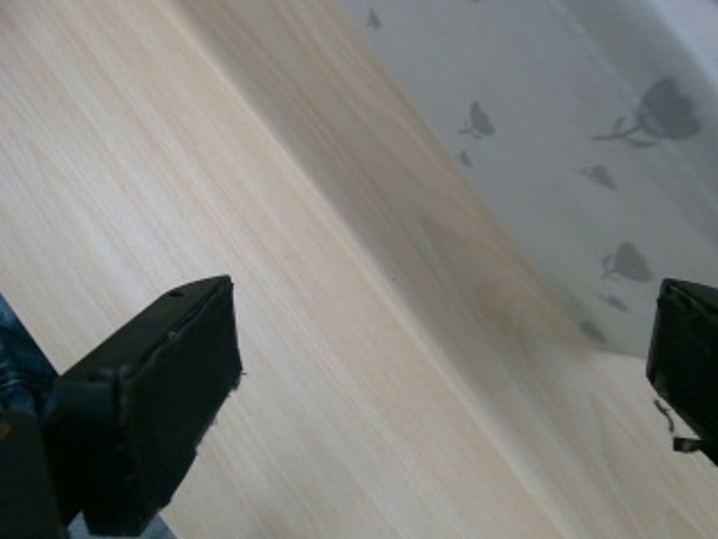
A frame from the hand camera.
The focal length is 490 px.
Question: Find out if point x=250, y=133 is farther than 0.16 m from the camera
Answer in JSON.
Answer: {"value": true}

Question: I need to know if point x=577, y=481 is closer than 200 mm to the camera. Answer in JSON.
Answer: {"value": false}

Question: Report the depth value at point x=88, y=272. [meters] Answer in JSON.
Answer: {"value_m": 0.321}

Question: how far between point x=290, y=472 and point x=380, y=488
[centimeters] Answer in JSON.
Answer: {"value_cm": 5.6}

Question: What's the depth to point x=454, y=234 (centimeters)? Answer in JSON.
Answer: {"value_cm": 31.2}

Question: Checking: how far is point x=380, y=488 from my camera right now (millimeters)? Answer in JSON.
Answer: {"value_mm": 302}

